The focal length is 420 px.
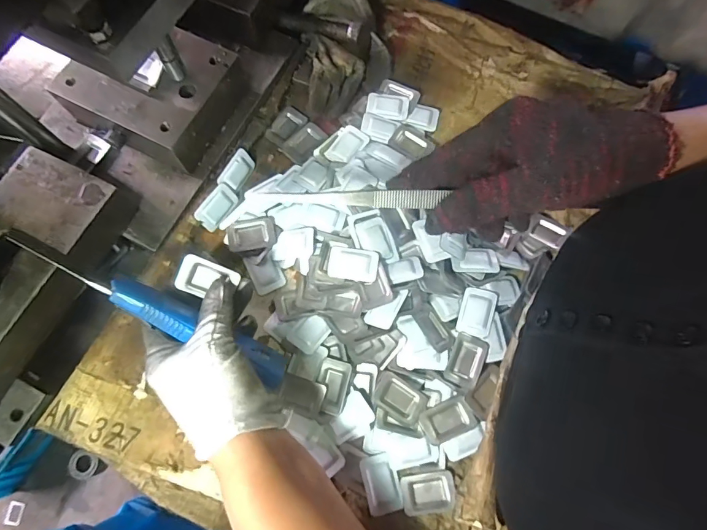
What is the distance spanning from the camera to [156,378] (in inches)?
10.46

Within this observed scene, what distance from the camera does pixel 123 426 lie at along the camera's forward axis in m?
0.320

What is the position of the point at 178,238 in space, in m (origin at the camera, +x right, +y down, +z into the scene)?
(-0.147, -0.022, 0.351)

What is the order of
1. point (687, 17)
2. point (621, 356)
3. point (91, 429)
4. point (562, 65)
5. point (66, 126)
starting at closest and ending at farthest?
point (621, 356) < point (91, 429) < point (66, 126) < point (562, 65) < point (687, 17)

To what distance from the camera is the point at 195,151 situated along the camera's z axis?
1.152ft

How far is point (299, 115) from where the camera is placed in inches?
15.91

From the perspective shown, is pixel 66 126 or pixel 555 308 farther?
pixel 66 126

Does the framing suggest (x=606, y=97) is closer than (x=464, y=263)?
No

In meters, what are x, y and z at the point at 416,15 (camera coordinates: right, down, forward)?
(0.064, -0.254, 0.423)

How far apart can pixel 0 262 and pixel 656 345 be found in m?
0.411

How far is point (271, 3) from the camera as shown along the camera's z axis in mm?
411

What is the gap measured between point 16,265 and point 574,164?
0.379 meters

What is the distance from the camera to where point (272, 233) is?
1.190 ft

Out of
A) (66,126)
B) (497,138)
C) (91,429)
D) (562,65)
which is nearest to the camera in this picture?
(497,138)

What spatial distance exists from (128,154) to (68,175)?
6.2cm

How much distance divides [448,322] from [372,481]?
13.6 cm

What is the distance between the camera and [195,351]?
10.08 inches

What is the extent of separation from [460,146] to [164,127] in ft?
0.749

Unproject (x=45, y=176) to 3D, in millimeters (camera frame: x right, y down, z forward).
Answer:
(-232, -67, 313)

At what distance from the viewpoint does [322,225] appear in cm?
37.0

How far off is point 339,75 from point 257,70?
0.076m

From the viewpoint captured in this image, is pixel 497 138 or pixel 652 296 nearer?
pixel 652 296

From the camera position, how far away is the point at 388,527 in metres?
0.301
